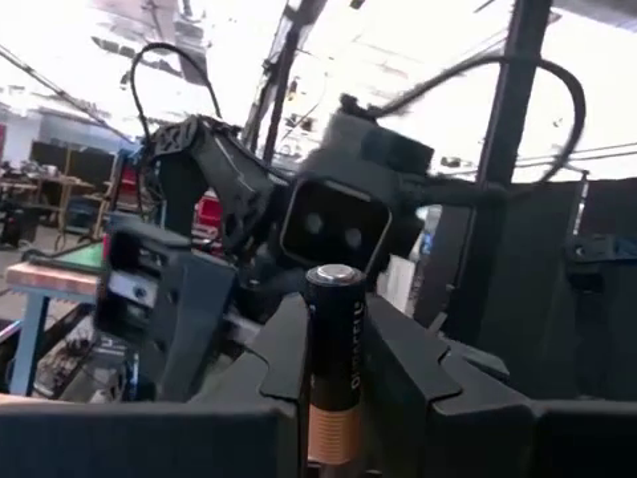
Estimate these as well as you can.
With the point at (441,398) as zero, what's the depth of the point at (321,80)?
around 401.4 centimetres
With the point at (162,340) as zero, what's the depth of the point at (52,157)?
around 468.2 centimetres
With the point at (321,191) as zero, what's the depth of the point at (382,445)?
around -10.5 centimetres
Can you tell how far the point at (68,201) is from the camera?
around 492.1 centimetres
